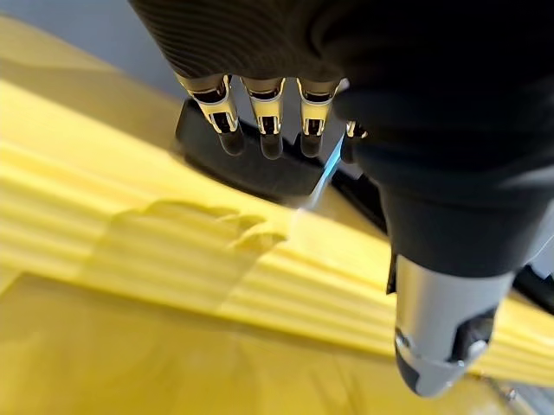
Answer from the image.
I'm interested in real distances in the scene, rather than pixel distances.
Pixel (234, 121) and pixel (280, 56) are 0.08 m apart.
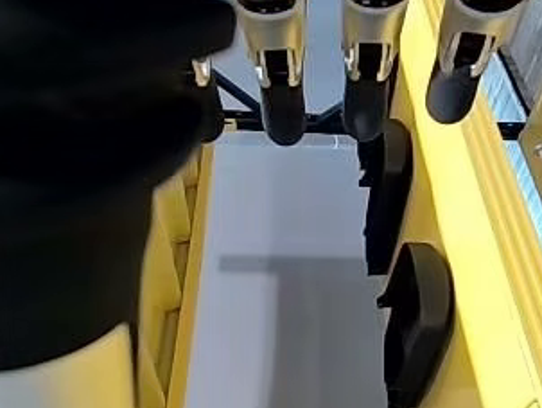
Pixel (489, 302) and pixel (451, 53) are 0.23 m apart.
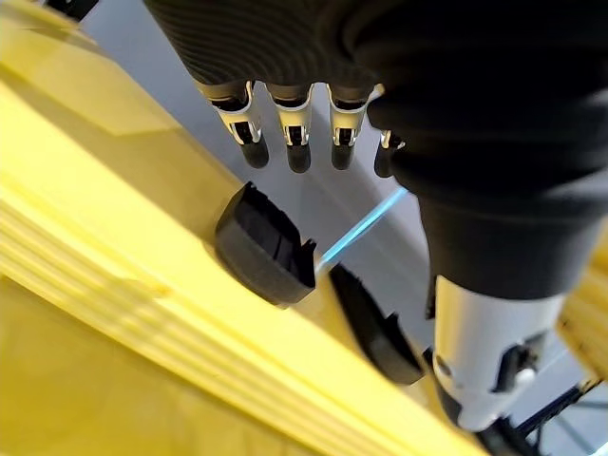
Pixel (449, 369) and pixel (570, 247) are 0.04 m apart.
